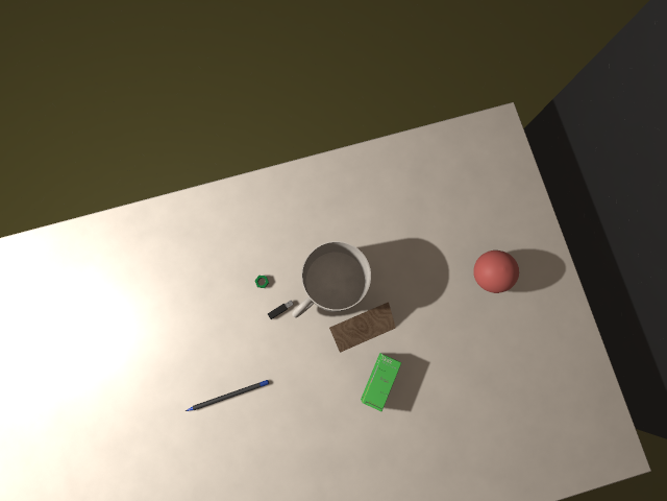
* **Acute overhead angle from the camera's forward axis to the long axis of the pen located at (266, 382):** 69 degrees
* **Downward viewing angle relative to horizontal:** 80 degrees
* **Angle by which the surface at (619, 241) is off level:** 90 degrees
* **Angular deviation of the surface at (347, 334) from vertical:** 43 degrees
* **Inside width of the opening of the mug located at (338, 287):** 10 cm
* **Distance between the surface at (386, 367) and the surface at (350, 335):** 7 cm
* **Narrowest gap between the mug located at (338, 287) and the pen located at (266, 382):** 11 cm
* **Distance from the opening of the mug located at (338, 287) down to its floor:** 8 cm
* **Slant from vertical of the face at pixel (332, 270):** 90 degrees
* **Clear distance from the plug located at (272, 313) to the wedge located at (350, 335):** 7 cm
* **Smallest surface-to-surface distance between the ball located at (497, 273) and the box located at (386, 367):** 17 cm
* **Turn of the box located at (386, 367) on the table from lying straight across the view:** 66 degrees
